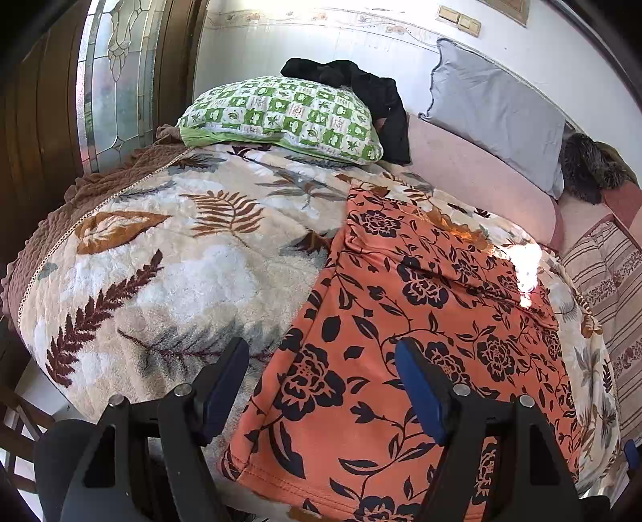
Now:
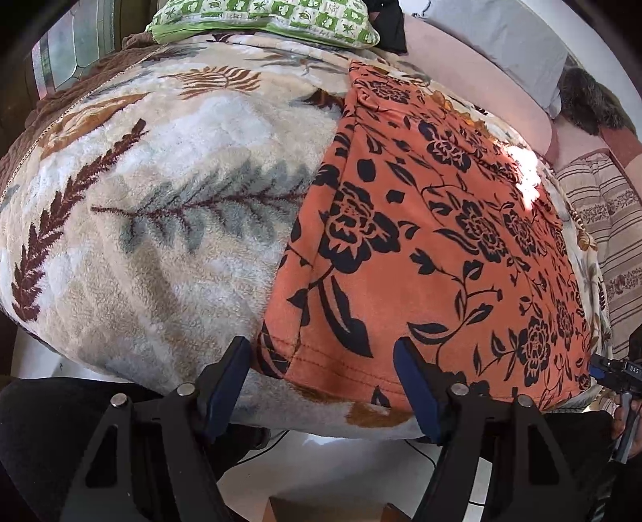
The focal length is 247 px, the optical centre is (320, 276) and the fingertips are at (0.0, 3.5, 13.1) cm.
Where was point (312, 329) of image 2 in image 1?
[259, 455]
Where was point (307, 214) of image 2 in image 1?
[268, 375]
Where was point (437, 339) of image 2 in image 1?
[366, 471]
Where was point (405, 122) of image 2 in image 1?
[385, 264]
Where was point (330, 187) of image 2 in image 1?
[292, 351]
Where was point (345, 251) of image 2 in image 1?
[294, 404]
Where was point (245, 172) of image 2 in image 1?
[230, 330]
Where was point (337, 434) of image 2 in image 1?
out of view
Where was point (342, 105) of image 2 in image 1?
[329, 249]
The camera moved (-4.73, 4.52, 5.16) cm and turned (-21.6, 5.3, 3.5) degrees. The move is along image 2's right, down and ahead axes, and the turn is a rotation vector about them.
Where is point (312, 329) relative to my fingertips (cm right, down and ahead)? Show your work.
Match in image 1: (259, 455)
Lens distortion: too large to triangulate
Estimated depth ≈ 12.0 cm
Right of the camera = (x - centre x) × depth / focal length = (312 - 320) × 12.0 / 247 = -0.4 cm
Down from the camera = (y - centre y) × depth / focal length = (329 - 276) × 12.0 / 247 = 2.6 cm
Offset = (right, down, depth) - fingertips = (-0.4, 2.6, 12.0) - (0.0, 3.5, 13.1) = (-0.4, -0.9, -1.1) cm
Is that point where the fingertips would close? maybe
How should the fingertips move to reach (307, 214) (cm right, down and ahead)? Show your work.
Match in image 1: (268, 375)
Lens distortion: too large to triangulate
Estimated depth ≈ 13.9 cm
Right of the camera = (x - centre x) × depth / focal length = (307 - 320) × 13.9 / 247 = -0.7 cm
Down from the camera = (y - centre y) × depth / focal length = (214 - 276) × 13.9 / 247 = -3.5 cm
Offset = (right, down, depth) - fingertips = (-0.7, -3.5, 13.9) - (0.0, 3.5, 13.1) = (-0.7, -7.0, 0.8) cm
Is that point where the fingertips would close? no
